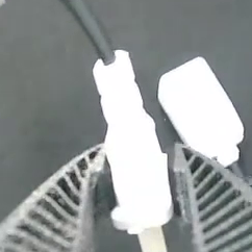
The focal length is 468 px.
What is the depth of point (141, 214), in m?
0.12
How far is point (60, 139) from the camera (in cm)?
25.2
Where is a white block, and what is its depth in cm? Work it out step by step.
Location: (202, 111)
Edges: (175, 68), (232, 163)
Span in pixels = sqrt((232 - 175)^2 + (163 - 68)^2) = 111 px
Real span: about 6.0 cm
Depth = focal length * real span / span in pixels = 468 * 6.0 / 111 = 25.3 cm
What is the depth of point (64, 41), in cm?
27.3
